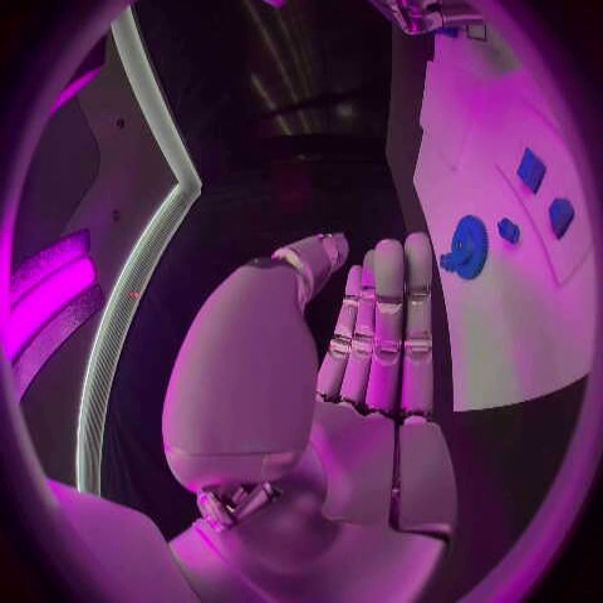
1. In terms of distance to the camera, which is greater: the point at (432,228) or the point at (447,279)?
the point at (432,228)
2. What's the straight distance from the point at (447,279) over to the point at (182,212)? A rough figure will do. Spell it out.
one hundred sixty-four centimetres
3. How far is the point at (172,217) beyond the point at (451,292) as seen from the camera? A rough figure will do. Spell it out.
eighty-nine centimetres
